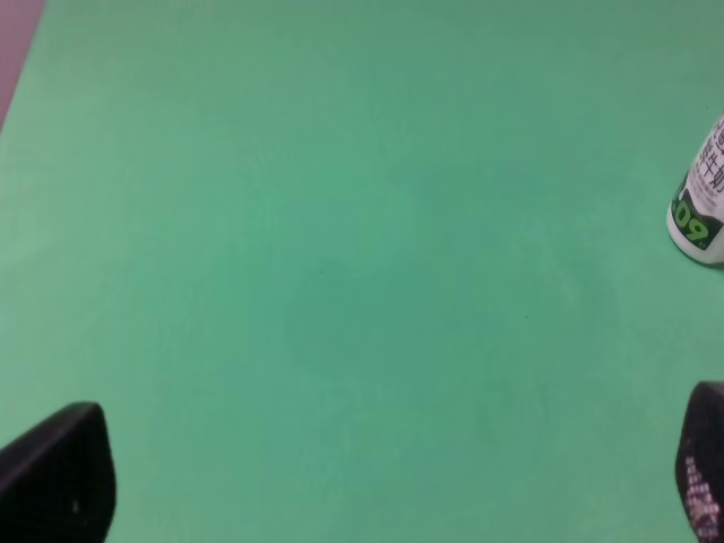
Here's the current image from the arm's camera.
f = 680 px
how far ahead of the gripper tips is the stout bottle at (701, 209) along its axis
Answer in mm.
around 255 mm

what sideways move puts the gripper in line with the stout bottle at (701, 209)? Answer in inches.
7.0 in right

